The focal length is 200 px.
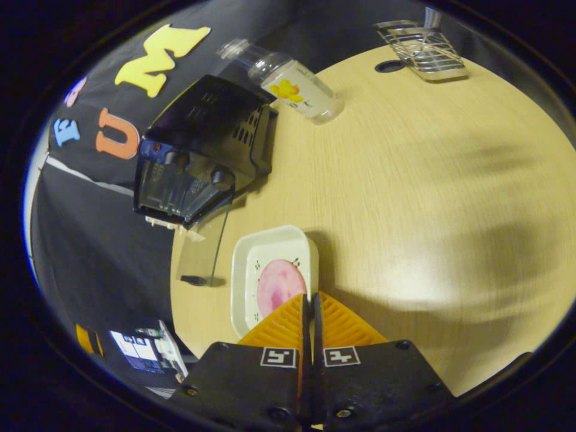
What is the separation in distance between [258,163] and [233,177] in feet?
0.146

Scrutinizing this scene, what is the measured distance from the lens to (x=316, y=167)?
0.216 m

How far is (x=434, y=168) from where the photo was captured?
11.6 cm

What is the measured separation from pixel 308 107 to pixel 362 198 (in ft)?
0.487

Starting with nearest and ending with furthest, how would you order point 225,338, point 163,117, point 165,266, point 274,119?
point 163,117, point 225,338, point 274,119, point 165,266

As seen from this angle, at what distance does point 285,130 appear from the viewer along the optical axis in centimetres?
30.0

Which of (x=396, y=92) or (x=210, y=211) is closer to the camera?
(x=396, y=92)

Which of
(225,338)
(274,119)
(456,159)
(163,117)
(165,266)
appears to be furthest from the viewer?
(165,266)

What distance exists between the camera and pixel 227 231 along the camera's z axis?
339mm

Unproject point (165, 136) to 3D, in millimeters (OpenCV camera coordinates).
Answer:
(-154, -111, 182)

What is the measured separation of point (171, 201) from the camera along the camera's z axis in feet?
1.384

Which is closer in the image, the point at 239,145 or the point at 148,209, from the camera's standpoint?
the point at 239,145

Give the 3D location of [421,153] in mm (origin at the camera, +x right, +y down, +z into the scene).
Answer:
(112, -62, 127)

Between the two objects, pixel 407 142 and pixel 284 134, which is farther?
pixel 284 134

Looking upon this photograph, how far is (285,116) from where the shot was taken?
31.9cm

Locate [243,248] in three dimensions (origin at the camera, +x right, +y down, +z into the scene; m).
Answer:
(-0.054, 0.043, 0.222)

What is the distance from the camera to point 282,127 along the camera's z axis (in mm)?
310

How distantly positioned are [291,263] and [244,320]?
0.357ft

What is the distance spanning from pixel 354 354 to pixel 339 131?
0.240 meters

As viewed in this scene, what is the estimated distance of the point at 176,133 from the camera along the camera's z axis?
191 mm

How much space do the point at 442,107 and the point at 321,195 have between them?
0.175 m

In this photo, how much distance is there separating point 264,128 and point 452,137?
0.952 ft

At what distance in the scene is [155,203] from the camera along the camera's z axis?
0.401 m
